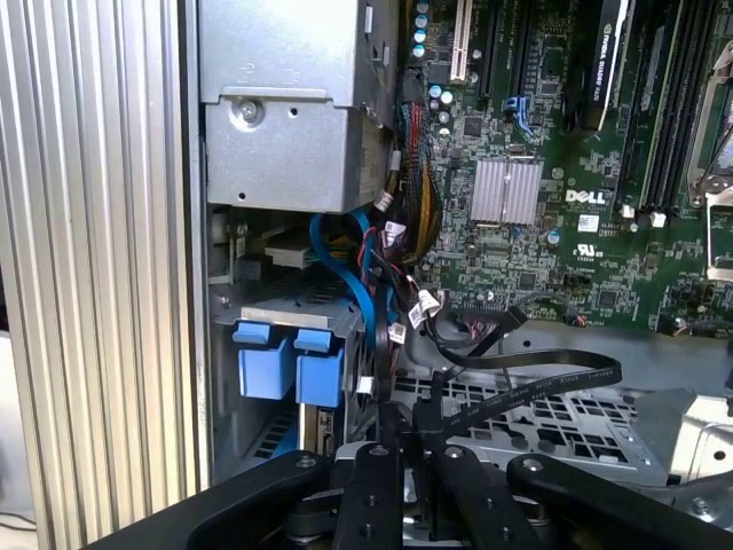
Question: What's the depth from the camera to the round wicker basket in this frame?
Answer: I can't tell, because I don't see any round wicker basket.

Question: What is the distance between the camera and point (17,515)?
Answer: 25.4 inches

